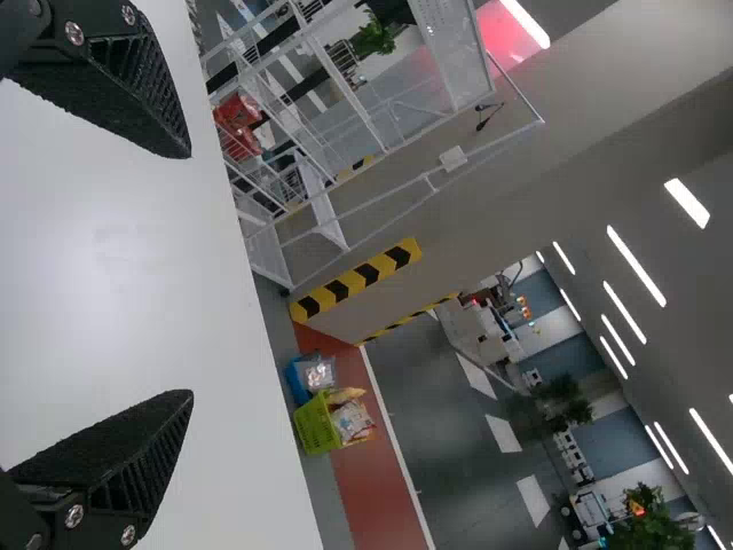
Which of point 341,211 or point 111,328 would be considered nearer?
point 111,328

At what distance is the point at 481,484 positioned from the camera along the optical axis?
14.086 ft

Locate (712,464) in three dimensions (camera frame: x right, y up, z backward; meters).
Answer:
(5.757, -3.254, -7.548)

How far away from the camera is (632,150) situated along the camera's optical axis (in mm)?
2182

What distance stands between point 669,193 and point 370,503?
3617mm

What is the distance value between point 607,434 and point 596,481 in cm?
120.3

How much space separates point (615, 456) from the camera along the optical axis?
1118.1cm

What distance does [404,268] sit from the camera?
94.75 inches

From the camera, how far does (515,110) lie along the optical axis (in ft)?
7.494

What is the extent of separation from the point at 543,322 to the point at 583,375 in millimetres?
1650

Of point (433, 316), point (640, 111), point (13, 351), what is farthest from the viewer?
point (433, 316)

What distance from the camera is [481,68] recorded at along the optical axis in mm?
1795

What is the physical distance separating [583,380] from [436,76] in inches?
389.05

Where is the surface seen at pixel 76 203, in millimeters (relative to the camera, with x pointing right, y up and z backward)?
(-252, 59, -381)

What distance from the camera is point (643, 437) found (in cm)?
1108.8

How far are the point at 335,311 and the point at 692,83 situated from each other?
6.586 ft

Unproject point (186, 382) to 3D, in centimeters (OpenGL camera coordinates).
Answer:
(-15.9, -9.5, -38.6)

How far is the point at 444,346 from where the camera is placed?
6089 millimetres

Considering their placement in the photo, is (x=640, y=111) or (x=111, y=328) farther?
(x=640, y=111)

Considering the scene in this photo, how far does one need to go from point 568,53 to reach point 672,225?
109.35 inches

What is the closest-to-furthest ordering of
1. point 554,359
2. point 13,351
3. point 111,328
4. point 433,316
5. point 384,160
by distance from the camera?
point 13,351 → point 111,328 → point 384,160 → point 433,316 → point 554,359

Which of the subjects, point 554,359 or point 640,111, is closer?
point 640,111

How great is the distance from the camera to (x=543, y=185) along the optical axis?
2.179 m
